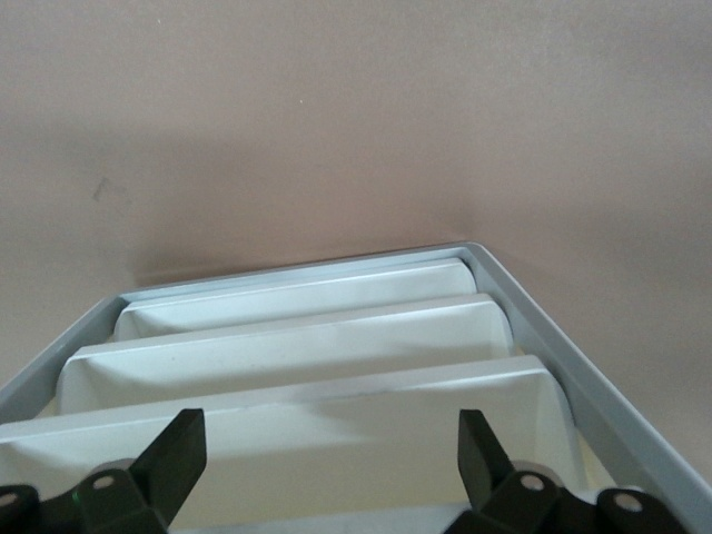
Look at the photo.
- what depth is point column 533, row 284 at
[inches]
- 13.4 inches
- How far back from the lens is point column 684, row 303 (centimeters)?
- 34.9 centimeters
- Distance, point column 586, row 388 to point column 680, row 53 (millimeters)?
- 245 millimeters
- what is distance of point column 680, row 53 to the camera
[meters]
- 0.276 meters
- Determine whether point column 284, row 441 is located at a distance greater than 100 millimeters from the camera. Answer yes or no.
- yes
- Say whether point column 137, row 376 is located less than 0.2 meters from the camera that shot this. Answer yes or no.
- no
